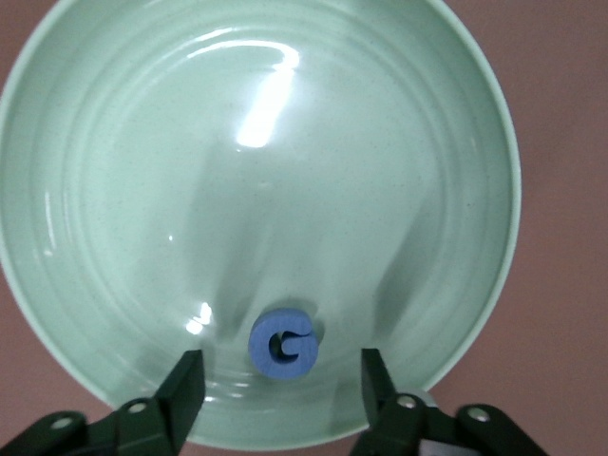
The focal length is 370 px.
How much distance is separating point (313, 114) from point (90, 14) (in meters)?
0.09

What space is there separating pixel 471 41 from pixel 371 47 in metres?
0.04

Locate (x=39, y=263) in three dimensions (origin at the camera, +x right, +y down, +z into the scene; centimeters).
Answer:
(-10.6, 1.4, 14.4)

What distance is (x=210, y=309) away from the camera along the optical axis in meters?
0.17

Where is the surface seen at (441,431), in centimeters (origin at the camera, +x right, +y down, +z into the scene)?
(3.8, 5.8, 10.4)

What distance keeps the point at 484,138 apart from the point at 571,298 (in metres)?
0.10

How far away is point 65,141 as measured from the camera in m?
0.14

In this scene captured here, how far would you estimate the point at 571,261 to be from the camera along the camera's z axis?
0.562 feet

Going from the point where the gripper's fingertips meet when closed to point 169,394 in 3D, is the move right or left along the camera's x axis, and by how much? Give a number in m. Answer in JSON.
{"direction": "left", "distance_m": 0.034}

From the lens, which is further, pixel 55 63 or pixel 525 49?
pixel 525 49

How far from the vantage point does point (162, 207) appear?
15.9 centimetres

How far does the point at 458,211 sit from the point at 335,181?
0.176 ft

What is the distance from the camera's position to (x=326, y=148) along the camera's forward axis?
0.16 meters

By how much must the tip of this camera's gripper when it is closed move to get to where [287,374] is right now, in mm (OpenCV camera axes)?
(2, 5, 0)

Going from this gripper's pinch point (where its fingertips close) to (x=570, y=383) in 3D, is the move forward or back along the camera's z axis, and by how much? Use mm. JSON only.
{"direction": "forward", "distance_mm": 19}

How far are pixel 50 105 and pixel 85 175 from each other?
29 mm

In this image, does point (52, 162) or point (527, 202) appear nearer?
point (52, 162)

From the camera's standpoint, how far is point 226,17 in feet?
0.47

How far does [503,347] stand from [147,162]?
0.19m

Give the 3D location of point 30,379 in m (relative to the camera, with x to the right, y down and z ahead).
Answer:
(-0.132, 0.072, 0.175)

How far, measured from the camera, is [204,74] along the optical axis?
0.489 feet

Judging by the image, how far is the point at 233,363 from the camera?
170 mm

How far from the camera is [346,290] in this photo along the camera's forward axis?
6.56 inches

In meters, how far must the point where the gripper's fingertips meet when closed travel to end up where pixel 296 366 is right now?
0.007
